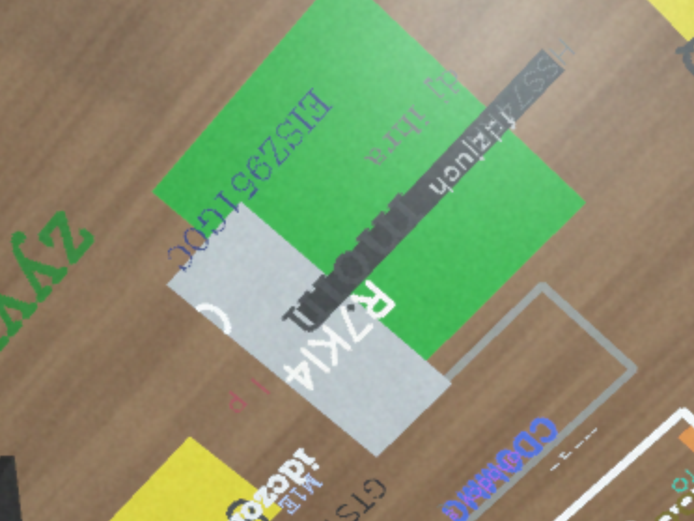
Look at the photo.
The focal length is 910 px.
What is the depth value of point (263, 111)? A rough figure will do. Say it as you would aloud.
One hundred ninety-four millimetres.
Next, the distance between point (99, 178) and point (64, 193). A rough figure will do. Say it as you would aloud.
Nine millimetres.
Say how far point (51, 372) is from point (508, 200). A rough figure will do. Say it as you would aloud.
One hundred twelve millimetres.
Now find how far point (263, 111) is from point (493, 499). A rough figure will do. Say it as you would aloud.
One hundred seven millimetres.
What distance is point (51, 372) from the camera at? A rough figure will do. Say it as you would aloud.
Two hundred fourteen millimetres.
